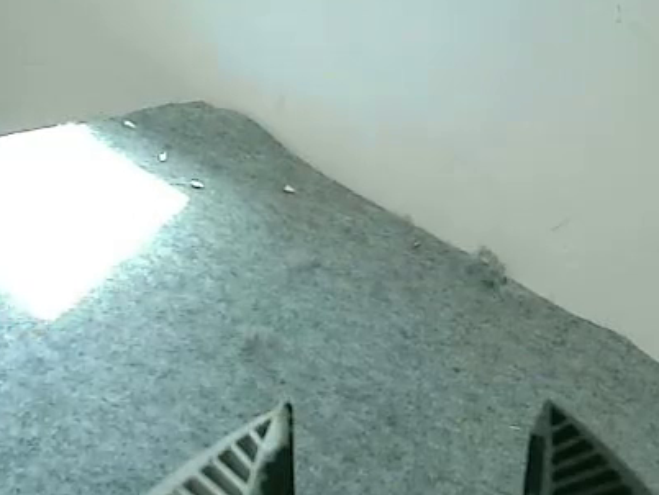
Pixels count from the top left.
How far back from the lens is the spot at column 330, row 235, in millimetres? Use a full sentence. The image puts the spot at column 330, row 235 at a depth of 502 millimetres.
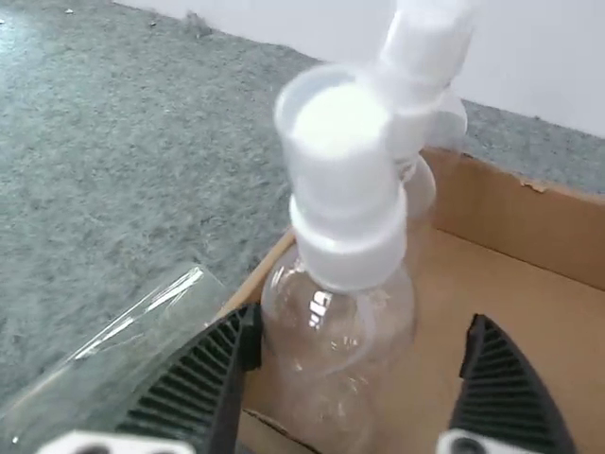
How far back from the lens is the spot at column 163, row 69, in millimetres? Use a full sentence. The image puts the spot at column 163, row 69 at a depth of 385 millimetres.
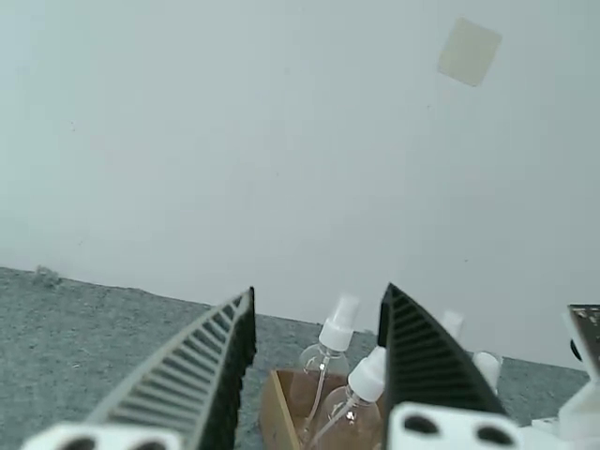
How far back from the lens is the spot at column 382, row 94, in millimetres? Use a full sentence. The image puts the spot at column 382, row 94 at a depth of 507 millimetres.
